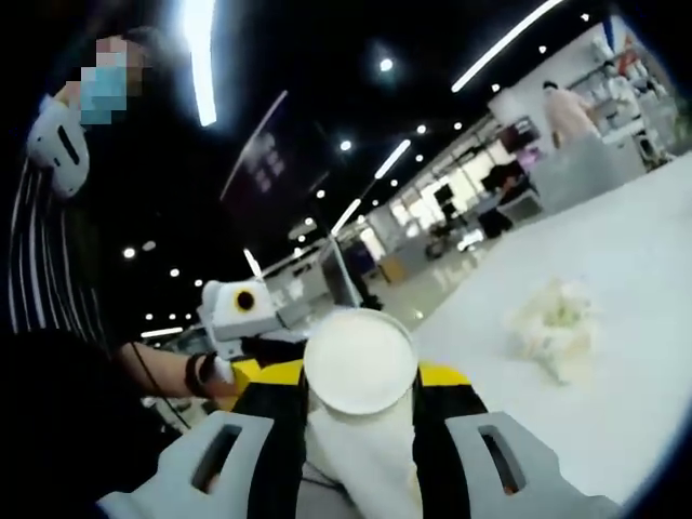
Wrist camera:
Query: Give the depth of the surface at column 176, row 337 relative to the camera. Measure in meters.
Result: The camera is 4.18 m from the surface at column 176, row 337.
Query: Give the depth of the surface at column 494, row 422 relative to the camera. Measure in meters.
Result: The camera is 0.05 m from the surface at column 494, row 422.
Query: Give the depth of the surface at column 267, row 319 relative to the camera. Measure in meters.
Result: The camera is 0.25 m from the surface at column 267, row 319.
